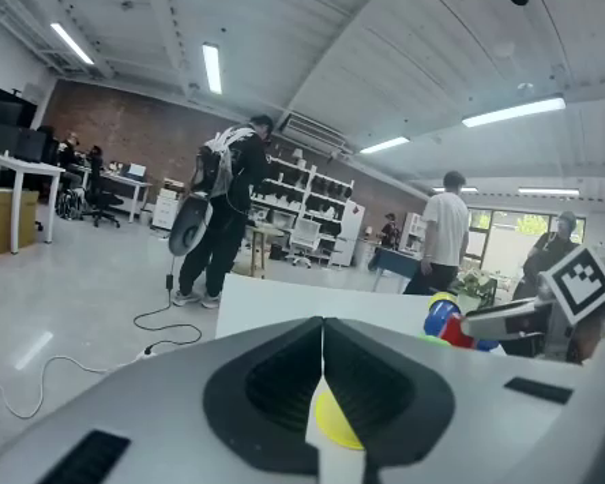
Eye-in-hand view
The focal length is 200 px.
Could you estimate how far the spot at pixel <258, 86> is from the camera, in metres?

About 2.904 metres

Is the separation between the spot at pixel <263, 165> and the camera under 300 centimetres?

Yes

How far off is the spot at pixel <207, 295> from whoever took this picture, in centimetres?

About 167.4 centimetres

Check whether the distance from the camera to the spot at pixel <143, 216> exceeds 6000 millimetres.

No

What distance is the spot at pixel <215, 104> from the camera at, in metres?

About 3.627 metres

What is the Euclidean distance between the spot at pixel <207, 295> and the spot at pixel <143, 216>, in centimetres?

About 279.5 centimetres

